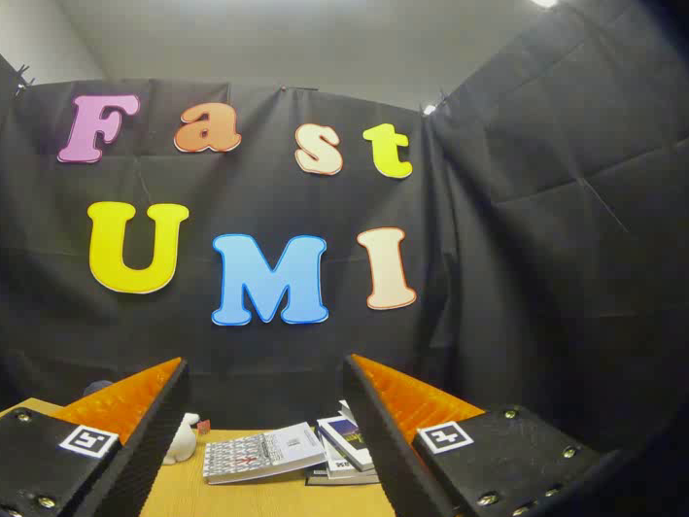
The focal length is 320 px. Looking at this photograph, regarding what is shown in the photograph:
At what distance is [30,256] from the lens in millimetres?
621

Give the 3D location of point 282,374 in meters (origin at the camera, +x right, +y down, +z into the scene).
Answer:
(-0.167, 0.400, 0.882)

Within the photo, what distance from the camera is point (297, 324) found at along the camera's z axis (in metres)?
0.930

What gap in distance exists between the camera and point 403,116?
123.6 cm

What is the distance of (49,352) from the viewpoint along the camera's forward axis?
2.013ft

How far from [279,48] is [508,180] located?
6.646 feet

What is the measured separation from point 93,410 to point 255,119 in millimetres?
1155

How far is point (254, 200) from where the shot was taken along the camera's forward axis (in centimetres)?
95.9

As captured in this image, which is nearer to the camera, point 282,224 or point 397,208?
point 282,224

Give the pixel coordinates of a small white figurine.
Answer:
[183, 438]

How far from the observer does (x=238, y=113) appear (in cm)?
99.4

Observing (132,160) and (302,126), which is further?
(302,126)

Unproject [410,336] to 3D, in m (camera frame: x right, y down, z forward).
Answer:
(0.228, 0.294, 1.018)

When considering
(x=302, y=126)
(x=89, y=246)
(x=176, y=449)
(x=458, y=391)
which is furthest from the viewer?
(x=302, y=126)

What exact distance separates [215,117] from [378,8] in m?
1.694

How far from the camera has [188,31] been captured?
154.3cm

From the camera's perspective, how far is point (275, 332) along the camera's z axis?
904 millimetres

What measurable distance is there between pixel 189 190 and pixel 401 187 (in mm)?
752
